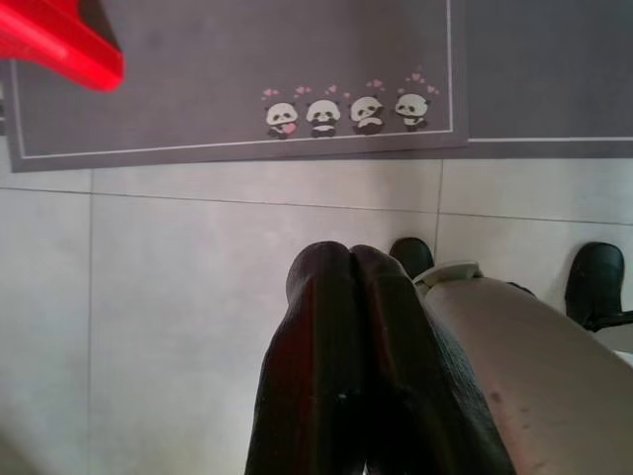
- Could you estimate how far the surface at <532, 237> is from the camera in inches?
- Estimated at 24.0 in.
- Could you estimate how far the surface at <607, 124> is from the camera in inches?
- Estimated at 22.7 in.
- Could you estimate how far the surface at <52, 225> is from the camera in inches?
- Estimated at 28.2 in.
